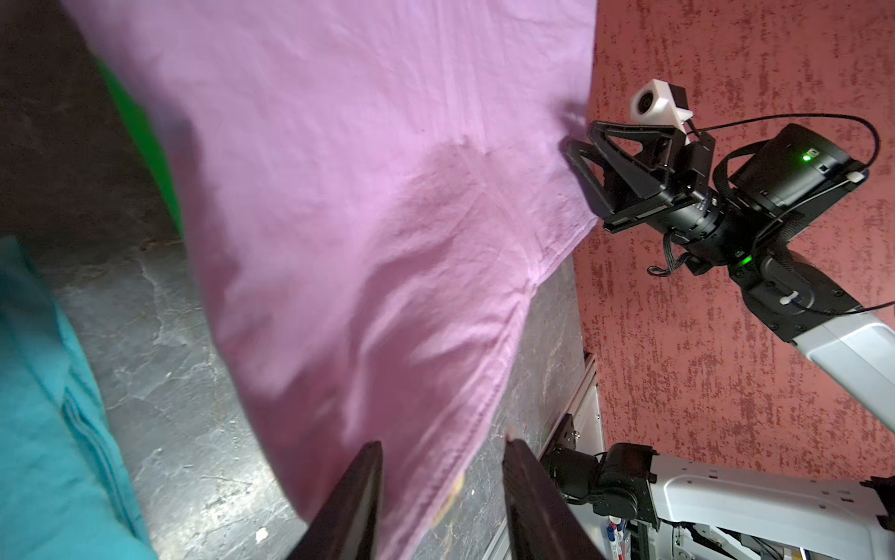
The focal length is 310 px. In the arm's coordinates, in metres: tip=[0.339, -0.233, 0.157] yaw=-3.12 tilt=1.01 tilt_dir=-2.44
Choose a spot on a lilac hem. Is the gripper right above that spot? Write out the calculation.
Lilac hem: at (474, 426)
Going straight down, the gripper lands at: (434, 451)
Offset right in the picture ≈ 0.018 m
Offset up in the picture ≈ 0.003 m
Picture right, in the arm's axes = (cos(yaw), sin(yaw)) = (cos(-3.12), sin(-3.12)) = (-1.000, -0.022)
Picture up, in the arm's axes = (-sin(yaw), cos(yaw)) = (0.022, -1.000)
Move = offset right × picture right + offset up × picture up = 0.018 × (-1.000, -0.022) + 0.003 × (0.022, -1.000) = (-0.018, -0.003) m
New position = tip + move = (0.339, -0.233) + (-0.018, -0.003) = (0.321, -0.236) m
Length of the move = √((-0.018)² + (-0.003)²) = 0.018 m
Lined up (within 0.02 m)? 0.018 < 0.02, so yes
